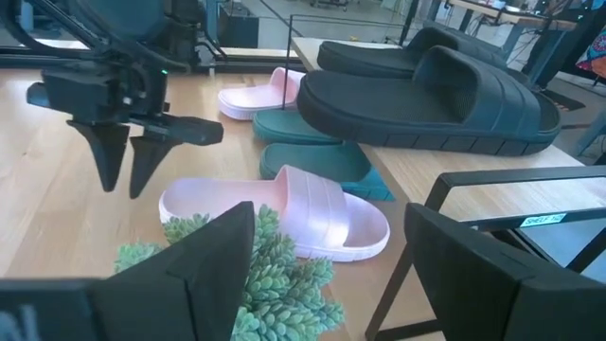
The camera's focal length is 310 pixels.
Of the two, point (243, 220) and point (345, 173), the farther is point (345, 173).
As far as I can tell, point (463, 40) is 33.7 centimetres from the camera.
Relative to point (454, 305), point (168, 21) is further back by 16.0 centimetres.
In this image, the depth of point (432, 42) is roughly 37.9 centimetres.
Point (77, 176) lies at roughly 38.8 centimetres from the camera.
Measured in 3D, the distance from point (168, 21) to point (463, 40) is 30.1 centimetres.
